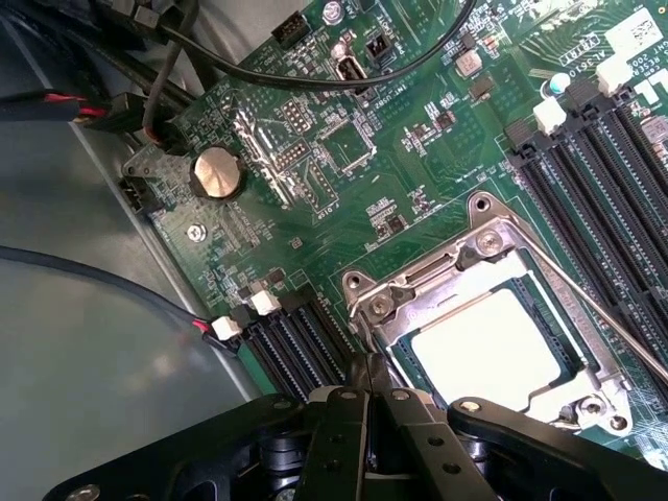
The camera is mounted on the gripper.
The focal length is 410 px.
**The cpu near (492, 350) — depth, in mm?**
148 mm

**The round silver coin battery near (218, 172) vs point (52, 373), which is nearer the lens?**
point (52, 373)

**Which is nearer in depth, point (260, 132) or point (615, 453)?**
point (615, 453)

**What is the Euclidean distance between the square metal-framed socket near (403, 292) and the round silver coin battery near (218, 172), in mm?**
87 mm

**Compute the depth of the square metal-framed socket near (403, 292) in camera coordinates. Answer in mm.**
155 mm

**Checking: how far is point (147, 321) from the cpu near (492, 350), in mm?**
126 mm

